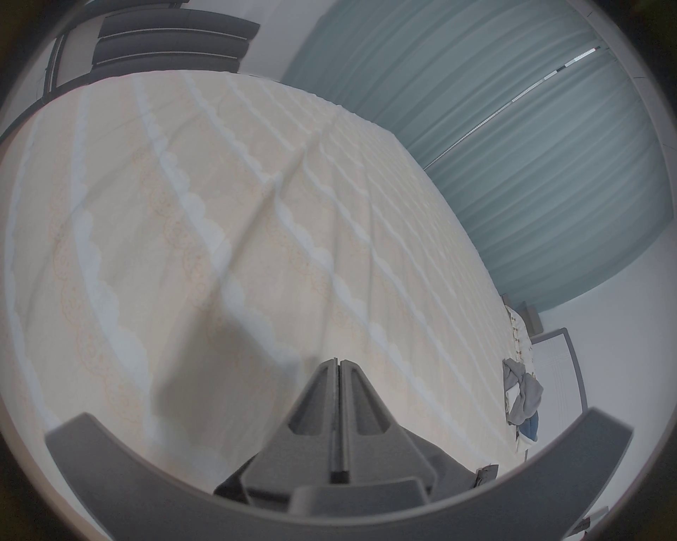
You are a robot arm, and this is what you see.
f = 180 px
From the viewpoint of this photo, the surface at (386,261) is 224 mm away.
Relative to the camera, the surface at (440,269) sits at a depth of 341 mm.
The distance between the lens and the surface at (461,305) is 347 mm.
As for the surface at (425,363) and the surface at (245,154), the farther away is the surface at (425,363).
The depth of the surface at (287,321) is 118 mm.
